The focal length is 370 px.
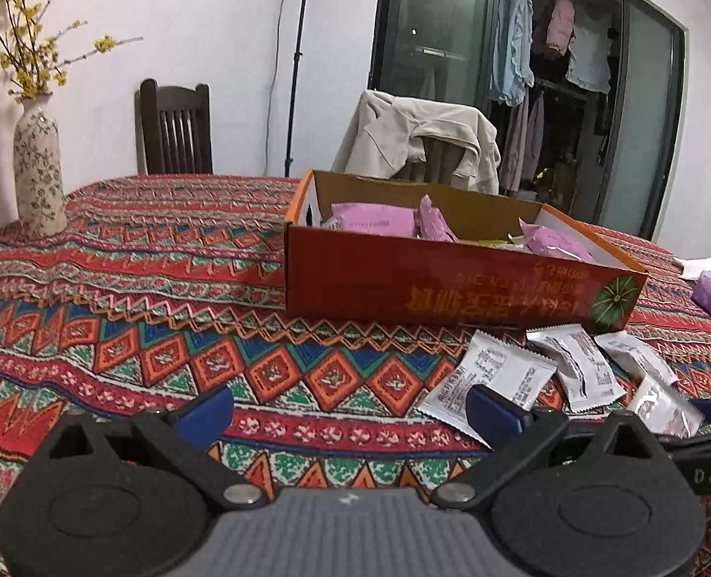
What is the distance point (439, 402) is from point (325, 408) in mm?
64

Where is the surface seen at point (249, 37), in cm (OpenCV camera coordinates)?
(-45.3, -109.0, 126.1)

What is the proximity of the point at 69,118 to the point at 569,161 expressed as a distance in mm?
4189

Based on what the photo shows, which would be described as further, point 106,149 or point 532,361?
point 106,149

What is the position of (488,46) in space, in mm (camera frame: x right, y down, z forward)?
(766, -1395, 1662)

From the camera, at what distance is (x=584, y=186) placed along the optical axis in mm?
3181

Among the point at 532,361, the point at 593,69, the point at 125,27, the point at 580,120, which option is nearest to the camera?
the point at 532,361

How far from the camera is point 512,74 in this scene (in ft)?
6.906

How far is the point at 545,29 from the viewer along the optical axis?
197.4 centimetres

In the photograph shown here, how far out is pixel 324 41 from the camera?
1536 millimetres

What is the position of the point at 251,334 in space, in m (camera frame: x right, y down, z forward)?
(-0.070, 0.031, 0.239)

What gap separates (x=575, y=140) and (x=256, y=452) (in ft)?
14.087

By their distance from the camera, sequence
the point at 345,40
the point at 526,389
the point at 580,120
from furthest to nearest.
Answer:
the point at 580,120 > the point at 345,40 > the point at 526,389

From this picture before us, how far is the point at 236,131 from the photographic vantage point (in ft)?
4.385

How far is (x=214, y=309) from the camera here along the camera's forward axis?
25.9 centimetres

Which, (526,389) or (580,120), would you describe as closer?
(526,389)

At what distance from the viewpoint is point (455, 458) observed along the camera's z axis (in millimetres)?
165

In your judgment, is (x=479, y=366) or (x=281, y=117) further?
(x=281, y=117)

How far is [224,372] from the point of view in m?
0.200

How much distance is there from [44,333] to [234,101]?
54.30 inches

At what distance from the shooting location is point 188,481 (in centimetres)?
6.1

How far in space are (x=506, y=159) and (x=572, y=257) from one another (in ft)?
10.340

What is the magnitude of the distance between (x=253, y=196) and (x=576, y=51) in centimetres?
307.6
